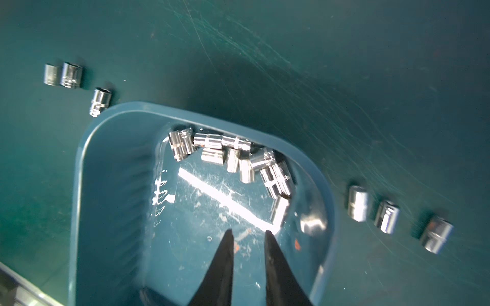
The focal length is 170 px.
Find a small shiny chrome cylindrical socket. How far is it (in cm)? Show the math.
Pixel: (438, 230)
Opposite edges: (427, 249), (444, 220)
Size in pixels = √((444 − 427)² + (249 − 220)²) = 34 px
True size ≈ 2.7 cm
Depth = focal length × true size / size in pixels = 170 × 2.7 / 34 = 13.5 cm
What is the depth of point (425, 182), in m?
0.136
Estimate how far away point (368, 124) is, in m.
0.136
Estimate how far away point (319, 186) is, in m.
0.089
